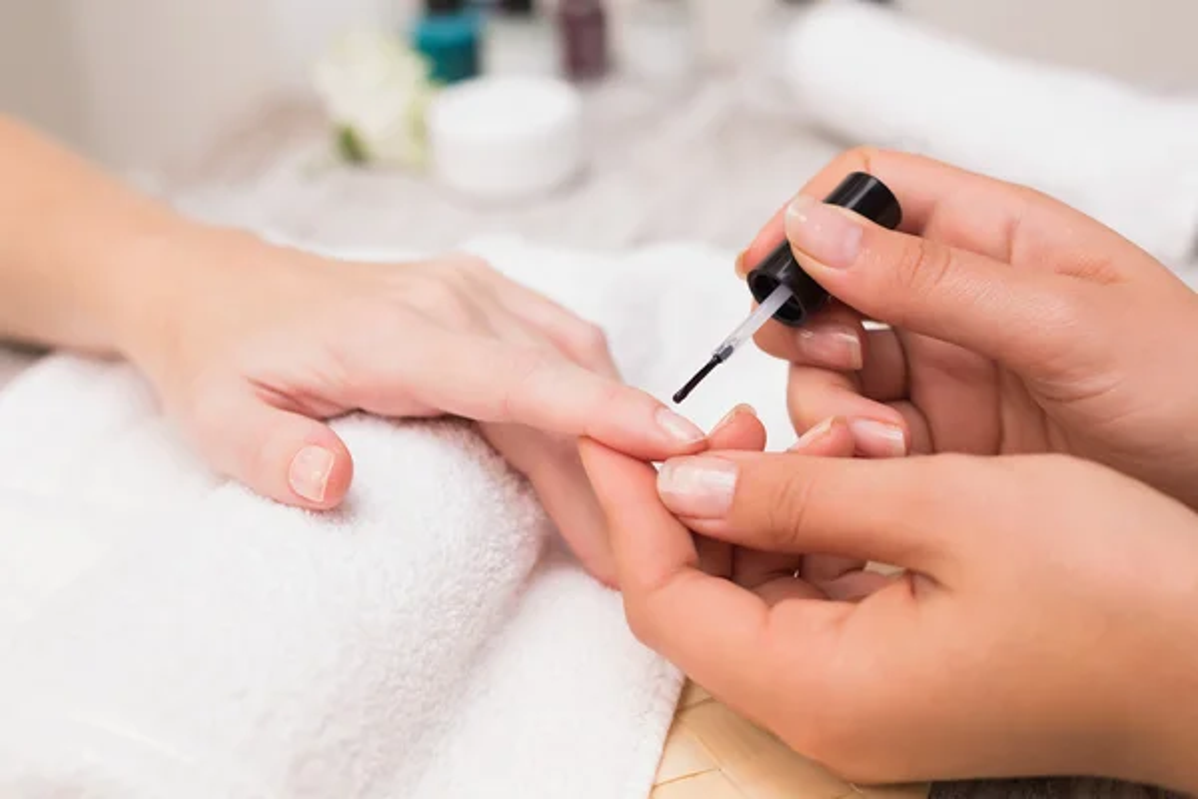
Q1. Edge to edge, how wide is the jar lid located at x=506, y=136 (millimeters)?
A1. 54

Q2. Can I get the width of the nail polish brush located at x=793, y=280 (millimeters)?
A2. 16

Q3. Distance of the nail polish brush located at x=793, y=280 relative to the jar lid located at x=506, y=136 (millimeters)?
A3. 262

